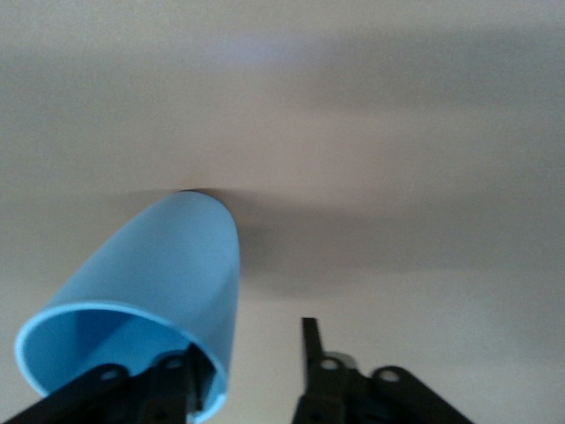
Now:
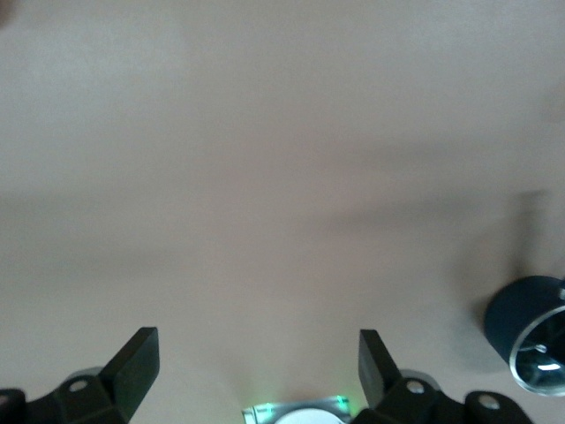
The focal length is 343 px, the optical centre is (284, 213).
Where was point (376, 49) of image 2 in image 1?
out of view
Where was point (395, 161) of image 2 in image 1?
[536, 273]
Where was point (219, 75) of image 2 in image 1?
[167, 57]
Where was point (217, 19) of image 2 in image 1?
out of view
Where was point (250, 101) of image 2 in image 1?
[242, 126]
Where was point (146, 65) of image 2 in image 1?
out of view
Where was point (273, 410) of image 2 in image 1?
out of view
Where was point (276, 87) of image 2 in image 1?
[309, 101]
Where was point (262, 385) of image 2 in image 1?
out of view
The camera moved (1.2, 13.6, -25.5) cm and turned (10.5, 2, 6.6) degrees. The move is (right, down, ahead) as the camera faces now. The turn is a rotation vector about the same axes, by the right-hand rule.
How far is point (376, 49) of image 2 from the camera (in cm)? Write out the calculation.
Match in image 1: out of view, so can't triangulate
Depth by eye ≈ 43.0 cm
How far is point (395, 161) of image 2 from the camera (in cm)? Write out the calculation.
Match in image 1: (536, 273)
Lens distortion: small
Corrected for the turn = (536, 273) rotated by (-10.5, -2, -6.6) degrees = (537, 308)
Disparity in y = 308 - 161 = 147 px
Pixels from centre = 308 - 213 = 95 px
Depth = (focal length × move down - pixels from centre × move ahead) / disparity = (343 × 13.6 - 95 × (-25.5)) / 147 = (4664.8 - (-2422.5)) / 147 = 7087.3 / 147 = 48.2 cm
